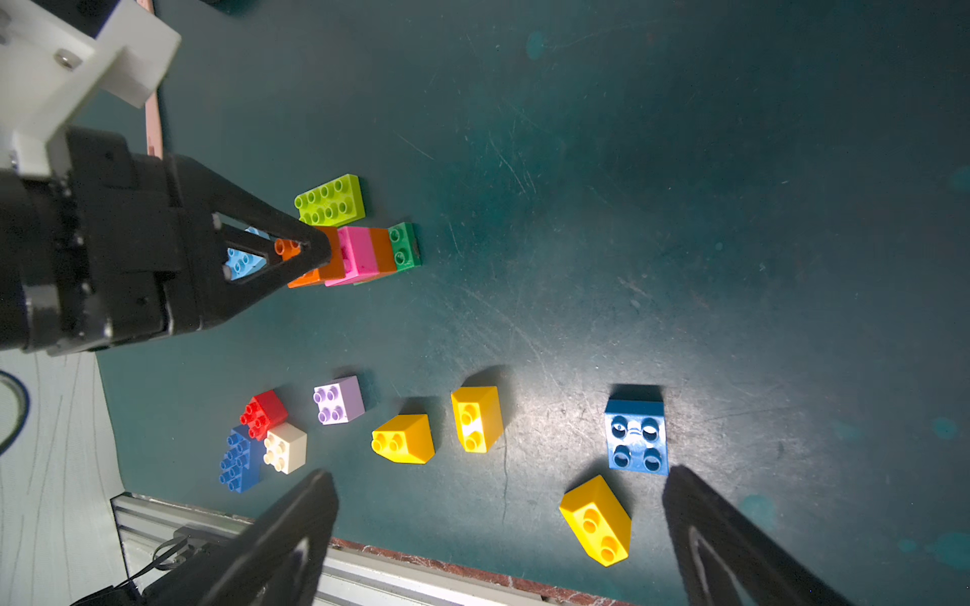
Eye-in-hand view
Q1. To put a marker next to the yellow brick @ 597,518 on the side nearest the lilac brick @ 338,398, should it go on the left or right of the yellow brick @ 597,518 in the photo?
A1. left

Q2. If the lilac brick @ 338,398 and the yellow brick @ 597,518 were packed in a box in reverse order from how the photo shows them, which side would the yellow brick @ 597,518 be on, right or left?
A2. left

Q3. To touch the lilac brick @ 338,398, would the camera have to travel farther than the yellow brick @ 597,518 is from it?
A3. yes

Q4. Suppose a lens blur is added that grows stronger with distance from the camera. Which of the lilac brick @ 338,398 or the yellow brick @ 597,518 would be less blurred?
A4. the yellow brick

